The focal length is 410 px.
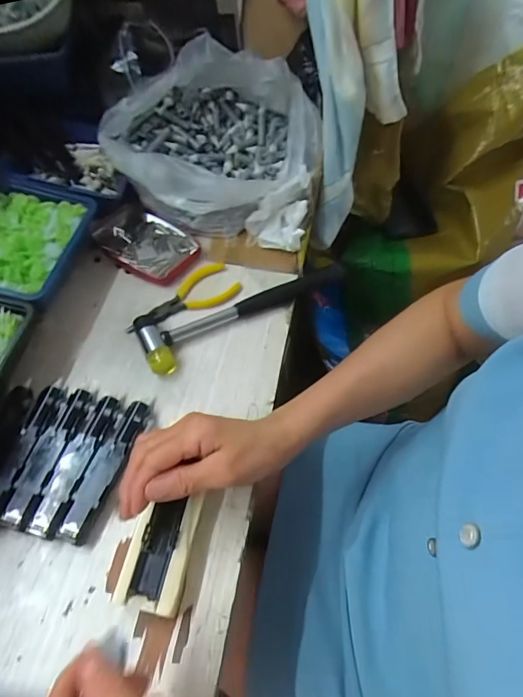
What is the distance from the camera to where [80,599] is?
0.307 metres

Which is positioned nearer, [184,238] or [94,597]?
[94,597]

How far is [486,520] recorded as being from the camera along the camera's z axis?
215 millimetres

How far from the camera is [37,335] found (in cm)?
41.1

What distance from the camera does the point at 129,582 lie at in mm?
293

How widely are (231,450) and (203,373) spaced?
0.440 ft

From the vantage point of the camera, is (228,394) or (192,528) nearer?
(192,528)

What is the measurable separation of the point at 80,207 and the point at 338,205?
0.289 metres

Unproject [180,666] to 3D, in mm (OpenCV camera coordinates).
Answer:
(-56, 220, 286)

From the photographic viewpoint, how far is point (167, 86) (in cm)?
51.5

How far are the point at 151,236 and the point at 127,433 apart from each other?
0.251 m

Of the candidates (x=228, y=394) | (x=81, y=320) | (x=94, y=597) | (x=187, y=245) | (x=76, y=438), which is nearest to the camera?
(x=94, y=597)

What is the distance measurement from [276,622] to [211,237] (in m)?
0.435

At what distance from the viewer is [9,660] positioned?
288 millimetres

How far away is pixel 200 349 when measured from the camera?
1.355 feet

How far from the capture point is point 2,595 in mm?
308

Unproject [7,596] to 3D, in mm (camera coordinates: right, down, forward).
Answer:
(-189, 185, 308)

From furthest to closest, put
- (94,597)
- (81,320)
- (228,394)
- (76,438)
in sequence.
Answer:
1. (81,320)
2. (228,394)
3. (76,438)
4. (94,597)

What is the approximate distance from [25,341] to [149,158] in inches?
9.21

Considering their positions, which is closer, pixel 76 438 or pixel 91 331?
pixel 76 438

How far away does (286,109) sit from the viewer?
51.2 centimetres

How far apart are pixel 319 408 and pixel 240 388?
0.100 meters

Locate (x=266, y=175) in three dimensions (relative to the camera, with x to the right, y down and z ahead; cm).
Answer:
(0.6, -20.3, 48.3)
